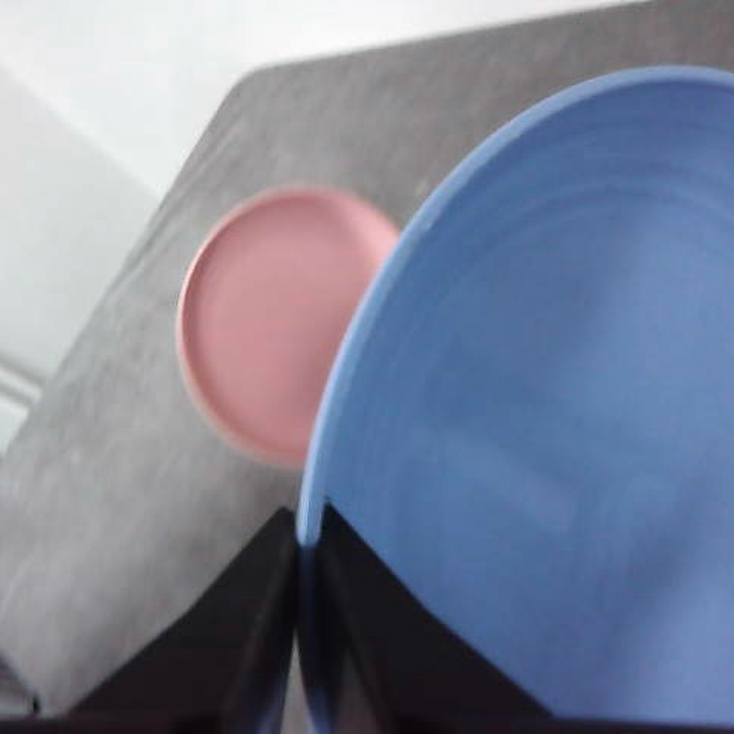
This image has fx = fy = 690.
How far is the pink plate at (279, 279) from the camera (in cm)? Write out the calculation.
Actual size ≈ 18.3 cm
Edges: (219, 429), (321, 188)
Size in pixels = √((321 - 219)² + (429 - 188)²) = 262 px
Depth = focal length × actual size / size in pixels = 690 × 18.3 / 262 = 48.2 cm
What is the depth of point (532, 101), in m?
0.61
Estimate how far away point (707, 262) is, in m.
0.18
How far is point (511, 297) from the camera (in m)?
0.16
